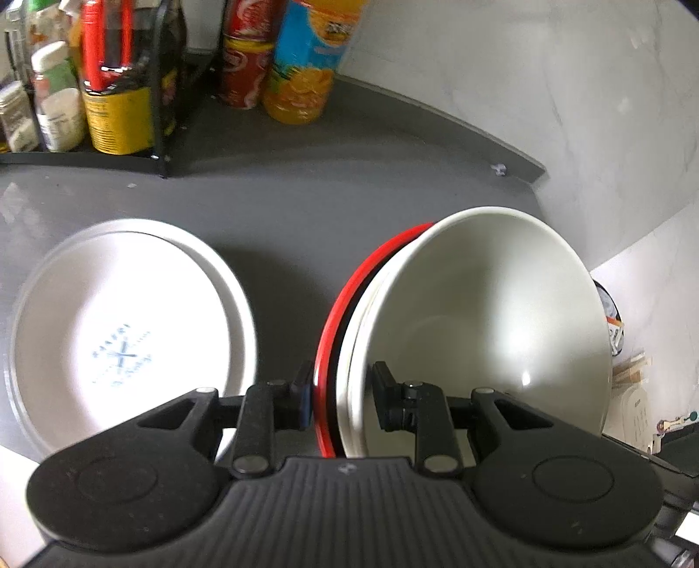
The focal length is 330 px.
Compared with the surface at (202, 441), is the surface at (527, 201) closer to the camera? Answer in JSON.
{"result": false}
Relative to the camera, is the surface at (424, 440) nearer than the surface at (402, 192)? Answer in JSON.
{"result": true}
At what distance from the camera does the surface at (425, 390) appear? Measure in inches. Answer in JSON.
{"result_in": 3.9}
What distance separates the surface at (240, 539) from the camera? Measure in inches. Answer in JSON.
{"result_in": 1.5}
I'm checking: the surface at (332, 61) further than 5in from the camera? Answer in JSON.
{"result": true}
